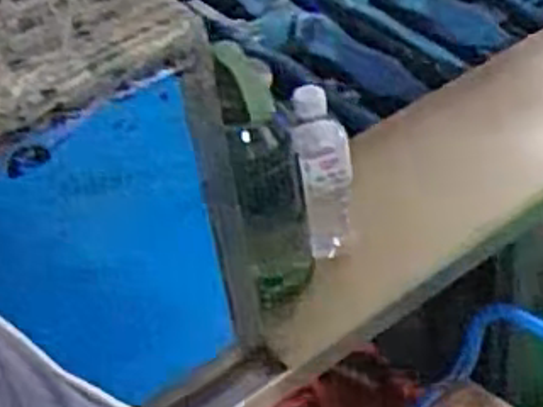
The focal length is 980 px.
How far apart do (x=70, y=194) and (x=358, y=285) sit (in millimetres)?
518

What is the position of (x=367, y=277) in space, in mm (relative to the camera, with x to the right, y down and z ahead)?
(119, 92, 1219)

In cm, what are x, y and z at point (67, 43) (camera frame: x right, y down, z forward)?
(-16.0, -12.6, 79.7)

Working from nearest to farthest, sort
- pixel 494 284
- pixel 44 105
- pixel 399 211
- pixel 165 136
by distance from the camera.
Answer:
pixel 44 105 → pixel 165 136 → pixel 399 211 → pixel 494 284

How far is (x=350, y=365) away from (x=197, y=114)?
87.4 centimetres

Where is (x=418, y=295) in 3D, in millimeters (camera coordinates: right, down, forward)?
(164, 103, 1090)

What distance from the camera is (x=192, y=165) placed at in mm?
866

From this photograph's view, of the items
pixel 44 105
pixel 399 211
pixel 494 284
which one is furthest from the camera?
pixel 494 284

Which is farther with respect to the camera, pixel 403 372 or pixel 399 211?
pixel 403 372

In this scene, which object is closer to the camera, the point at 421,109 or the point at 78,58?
the point at 78,58

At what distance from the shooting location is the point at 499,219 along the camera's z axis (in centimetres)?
116.9

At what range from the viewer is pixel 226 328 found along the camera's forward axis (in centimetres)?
107.2

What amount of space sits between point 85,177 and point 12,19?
153 millimetres

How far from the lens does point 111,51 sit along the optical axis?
0.78 m

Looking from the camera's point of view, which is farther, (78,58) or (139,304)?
(139,304)

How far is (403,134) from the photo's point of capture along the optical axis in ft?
4.14

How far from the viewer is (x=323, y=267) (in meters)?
1.23

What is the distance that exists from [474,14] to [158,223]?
1022mm

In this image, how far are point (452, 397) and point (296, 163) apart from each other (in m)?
0.43

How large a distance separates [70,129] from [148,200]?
10.3cm

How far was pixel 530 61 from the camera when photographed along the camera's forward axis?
4.122 ft

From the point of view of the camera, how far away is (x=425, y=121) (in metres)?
1.27

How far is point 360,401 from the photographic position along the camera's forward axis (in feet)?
4.93
